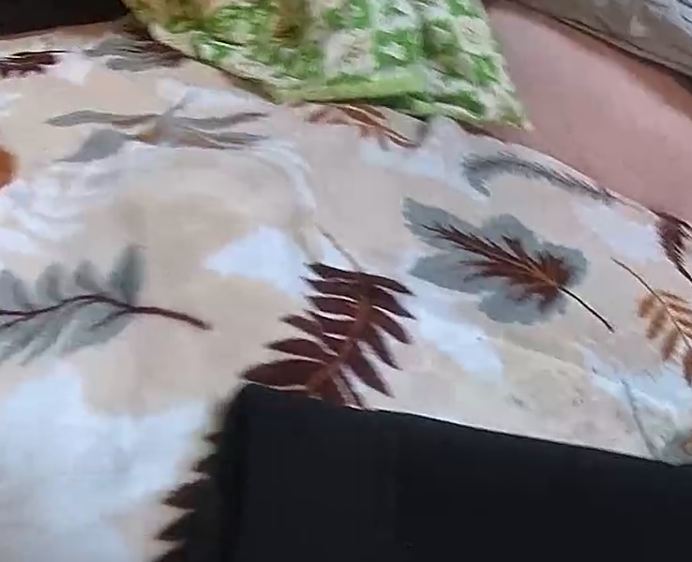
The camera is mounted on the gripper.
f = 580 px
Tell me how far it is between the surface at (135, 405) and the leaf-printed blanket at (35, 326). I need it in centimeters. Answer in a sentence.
Taking depth into account, the surface at (135, 405) and the leaf-printed blanket at (35, 326) are 5.9 centimetres apart.
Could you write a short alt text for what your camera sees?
A pale blanket printed with brown and grey leaves, with a patterned cloth at the top and a plain black shape at the bottom.
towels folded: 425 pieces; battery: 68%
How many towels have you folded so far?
425 pieces
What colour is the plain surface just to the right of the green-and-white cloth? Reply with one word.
Pink
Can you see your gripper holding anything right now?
No, I can't clearly see any gripper fingers, or anything being held by them.
